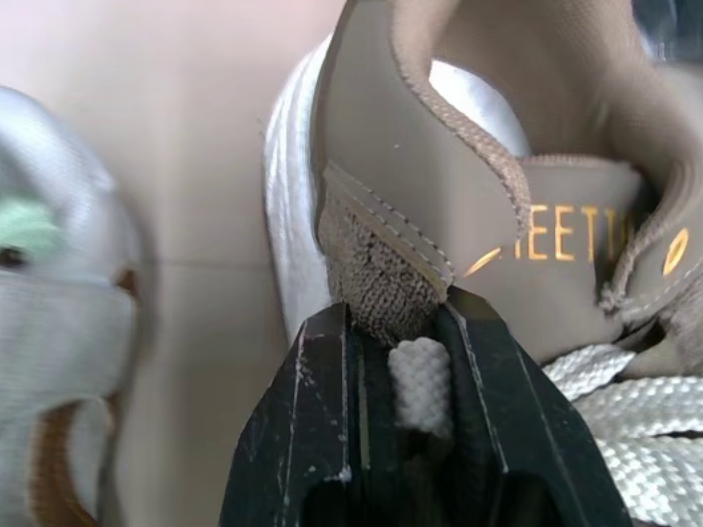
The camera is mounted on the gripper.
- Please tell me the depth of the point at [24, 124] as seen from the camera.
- 12.9 cm
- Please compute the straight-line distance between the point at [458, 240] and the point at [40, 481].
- 9.4 cm
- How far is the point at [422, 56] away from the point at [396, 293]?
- 4.6 cm
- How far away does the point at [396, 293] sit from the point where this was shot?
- 8.3 cm
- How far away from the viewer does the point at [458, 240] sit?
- 8.5 cm
